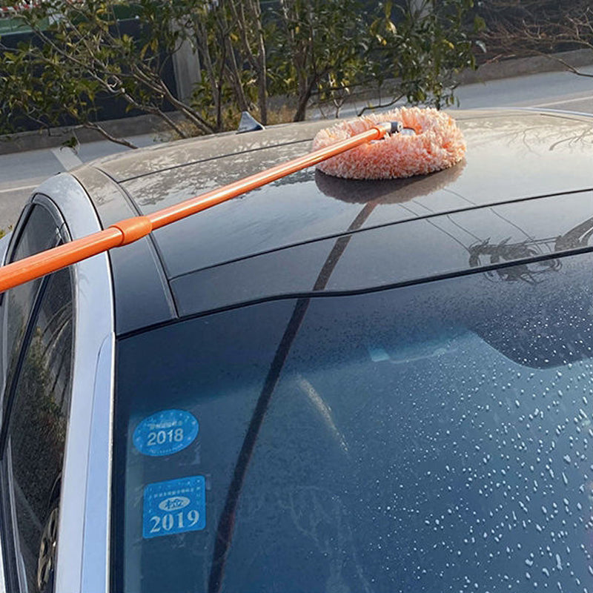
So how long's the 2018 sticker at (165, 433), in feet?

0.3

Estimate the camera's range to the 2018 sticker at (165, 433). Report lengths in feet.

5.6

